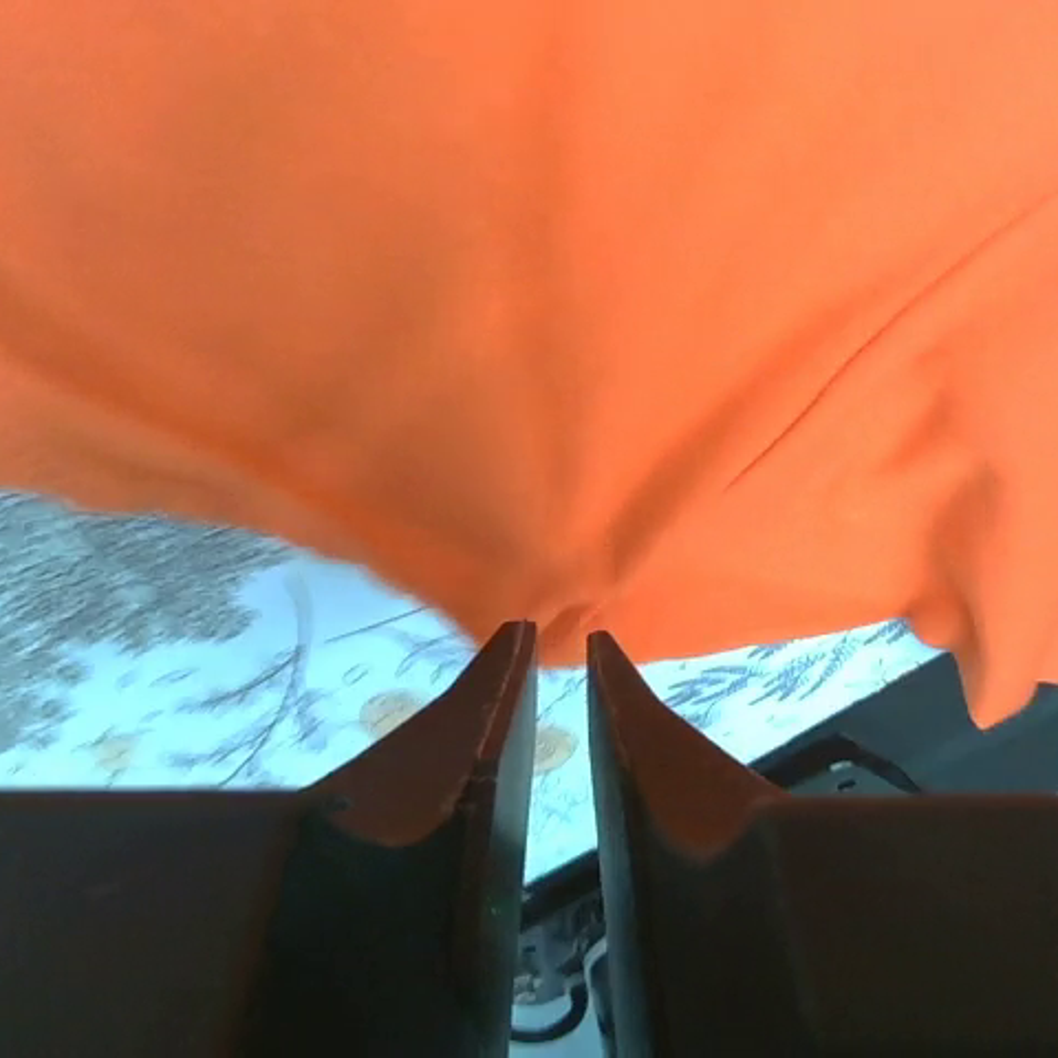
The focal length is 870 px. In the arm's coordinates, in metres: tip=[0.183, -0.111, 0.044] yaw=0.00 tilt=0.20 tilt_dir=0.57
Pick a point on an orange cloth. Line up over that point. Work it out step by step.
Orange cloth: pixel (691, 329)
Going straight down, the gripper lands at: (532, 532)
Offset right in the image ≈ 0.029 m
Offset up in the image ≈ 0.039 m
Image right, in the arm's axes = (cos(yaw), sin(yaw)) = (cos(0.00), sin(0.00)) = (1.000, 0.000)
Image up, in the arm's axes = (-sin(yaw), cos(yaw)) = (0.000, 1.000)
Move = offset right × image right + offset up × image up = 0.029 × (1.000, 0.000) + 0.039 × (0.000, 1.000) = (0.029, 0.039) m
Target = tip + move = (0.183, -0.111) + (0.029, 0.039) = (0.212, -0.072) m
Distance to move = √(0.029² + 0.039²) = 0.049 m
Lined up already (within 0.02 m)? 0.049 ≥ 0.02, so no
